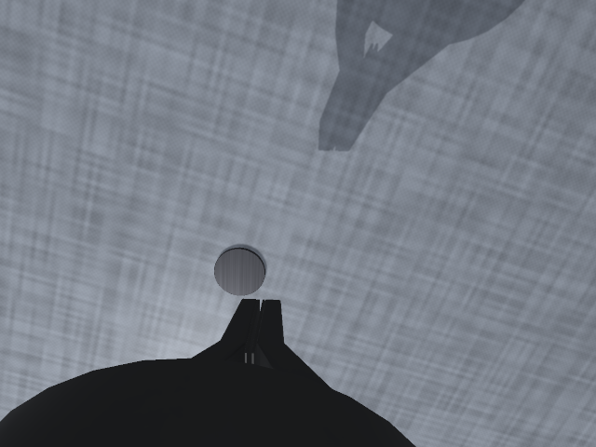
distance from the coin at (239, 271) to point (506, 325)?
About 137 millimeters.
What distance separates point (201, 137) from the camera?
About 144 millimeters.
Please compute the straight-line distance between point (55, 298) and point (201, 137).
About 110 millimeters.
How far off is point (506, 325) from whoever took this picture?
About 168 millimeters.
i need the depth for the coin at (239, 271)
About 158 millimeters.
